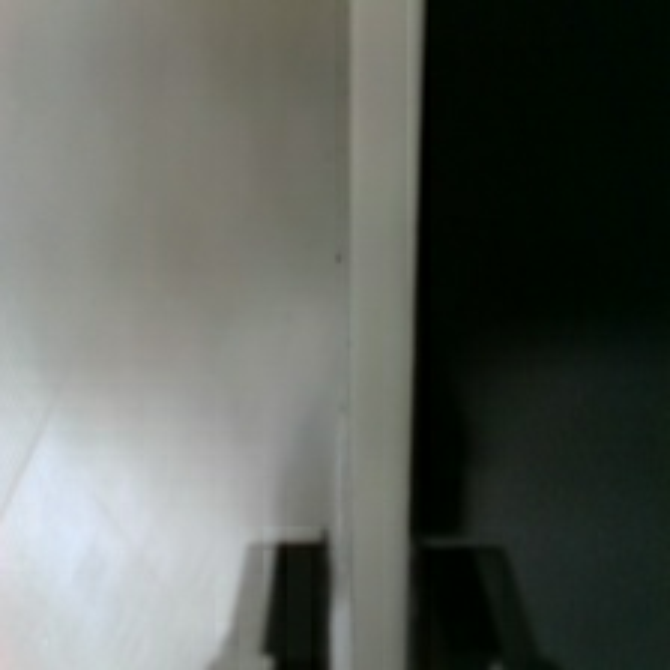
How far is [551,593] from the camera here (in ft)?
0.310

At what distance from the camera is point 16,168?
73 mm

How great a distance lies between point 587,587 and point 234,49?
0.087m

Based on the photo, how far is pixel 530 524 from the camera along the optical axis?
9.1cm

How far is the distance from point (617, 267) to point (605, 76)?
19 millimetres

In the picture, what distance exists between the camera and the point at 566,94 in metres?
0.075

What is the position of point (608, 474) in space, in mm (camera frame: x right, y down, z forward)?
(51, 15, 90)

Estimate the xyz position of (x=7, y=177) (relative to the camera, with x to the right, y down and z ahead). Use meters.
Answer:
(-0.052, -0.013, 0.073)

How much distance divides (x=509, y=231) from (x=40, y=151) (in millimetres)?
76

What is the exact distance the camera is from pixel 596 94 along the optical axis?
7.5 centimetres

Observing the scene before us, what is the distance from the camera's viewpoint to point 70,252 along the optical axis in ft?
0.251

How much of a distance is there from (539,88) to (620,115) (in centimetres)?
1.3

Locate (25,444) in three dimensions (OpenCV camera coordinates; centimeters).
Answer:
(-5.7, 1.2, 8.6)

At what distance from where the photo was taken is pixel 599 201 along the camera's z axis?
0.078 meters

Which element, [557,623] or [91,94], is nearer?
[91,94]

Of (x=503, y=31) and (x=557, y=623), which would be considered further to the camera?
(x=557, y=623)

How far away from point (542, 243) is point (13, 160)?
8.6cm

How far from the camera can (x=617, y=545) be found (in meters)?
0.093

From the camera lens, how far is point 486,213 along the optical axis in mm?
79

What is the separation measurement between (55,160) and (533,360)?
0.268 feet
